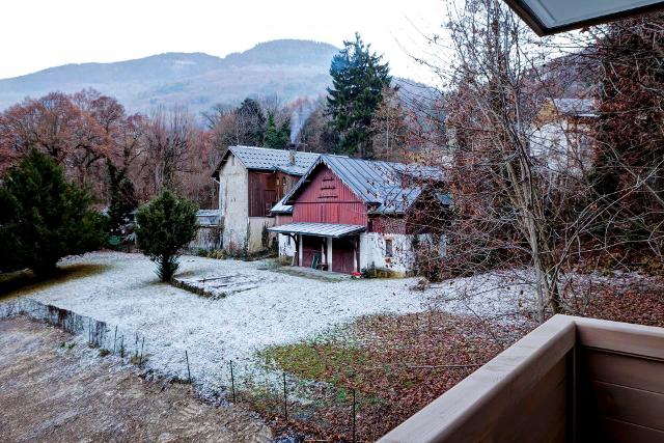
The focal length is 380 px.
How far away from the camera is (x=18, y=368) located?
8.16m

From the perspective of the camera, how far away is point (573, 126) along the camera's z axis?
529 centimetres

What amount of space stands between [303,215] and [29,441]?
14.2 m

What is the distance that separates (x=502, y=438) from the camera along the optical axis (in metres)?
1.01

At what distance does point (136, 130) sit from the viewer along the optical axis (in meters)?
29.3

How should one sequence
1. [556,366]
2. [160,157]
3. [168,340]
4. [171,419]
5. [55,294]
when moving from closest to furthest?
[556,366], [171,419], [168,340], [55,294], [160,157]

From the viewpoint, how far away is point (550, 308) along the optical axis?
15.9 ft

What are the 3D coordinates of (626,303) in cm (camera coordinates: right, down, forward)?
(586, 163, 752)

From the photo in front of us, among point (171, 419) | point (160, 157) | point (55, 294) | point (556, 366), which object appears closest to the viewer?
point (556, 366)

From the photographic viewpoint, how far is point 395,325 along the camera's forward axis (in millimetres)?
8820

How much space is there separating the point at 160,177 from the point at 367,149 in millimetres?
15794

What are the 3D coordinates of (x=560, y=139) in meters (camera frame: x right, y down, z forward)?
(3.05, -1.09, 5.03)

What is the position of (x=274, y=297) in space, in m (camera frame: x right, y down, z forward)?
(-1.87, 2.46, 12.23)

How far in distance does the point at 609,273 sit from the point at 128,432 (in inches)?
290

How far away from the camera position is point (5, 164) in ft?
76.8

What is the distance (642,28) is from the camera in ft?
13.1

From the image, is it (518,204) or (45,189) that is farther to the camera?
(45,189)

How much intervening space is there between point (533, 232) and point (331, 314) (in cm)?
642

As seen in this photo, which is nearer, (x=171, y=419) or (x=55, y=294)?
(x=171, y=419)

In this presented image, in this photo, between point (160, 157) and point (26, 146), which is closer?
point (26, 146)

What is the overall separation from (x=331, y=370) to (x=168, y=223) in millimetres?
10943

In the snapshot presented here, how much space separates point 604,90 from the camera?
511cm

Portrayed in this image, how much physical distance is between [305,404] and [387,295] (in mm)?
6773
